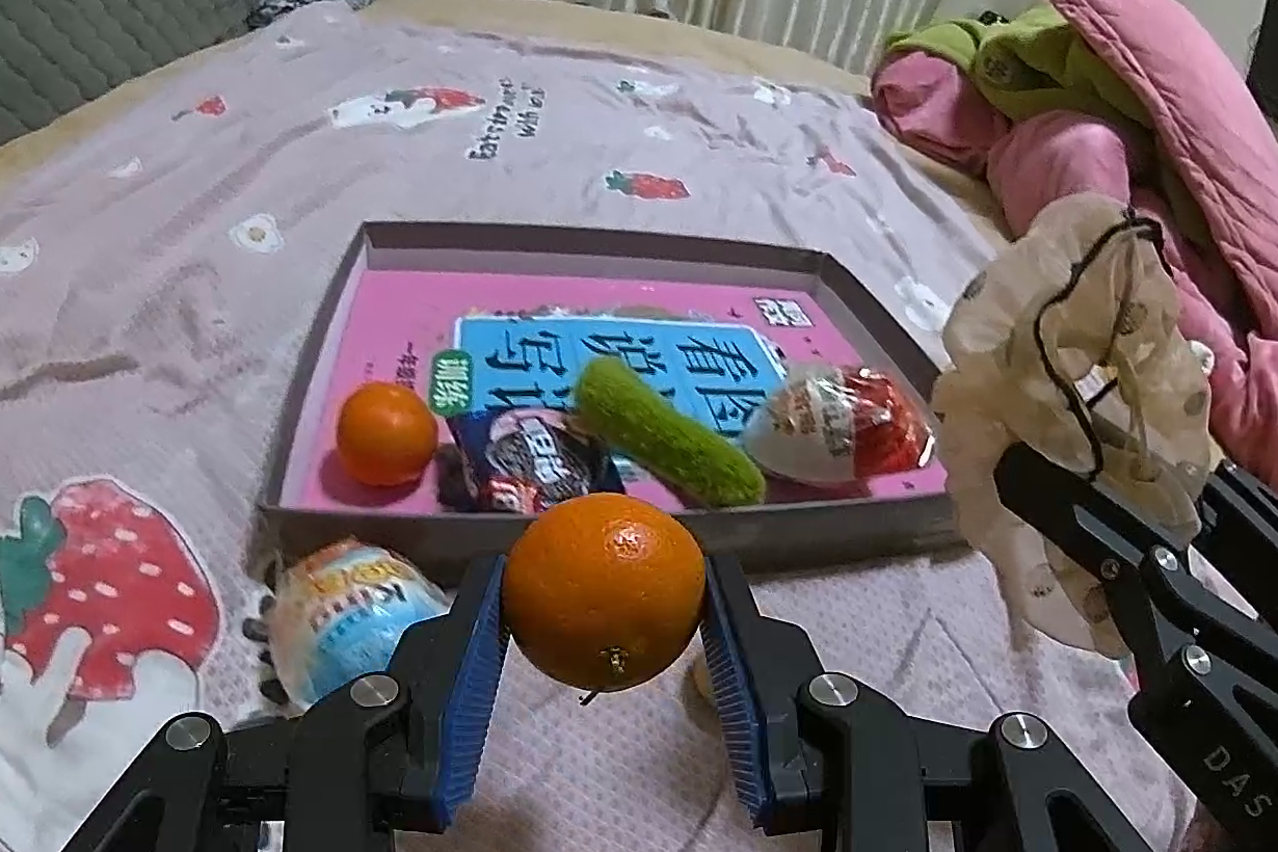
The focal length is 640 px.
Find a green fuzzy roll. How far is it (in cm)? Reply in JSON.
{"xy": [666, 446], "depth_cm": 20.2}
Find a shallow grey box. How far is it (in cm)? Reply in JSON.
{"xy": [483, 535], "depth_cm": 19.4}
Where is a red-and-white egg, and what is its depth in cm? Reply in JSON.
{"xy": [841, 423], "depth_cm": 23.5}
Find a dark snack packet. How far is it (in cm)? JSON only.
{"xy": [531, 470], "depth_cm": 21.3}
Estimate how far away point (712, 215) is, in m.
0.51
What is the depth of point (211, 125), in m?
0.49
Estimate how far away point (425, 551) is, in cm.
19.4
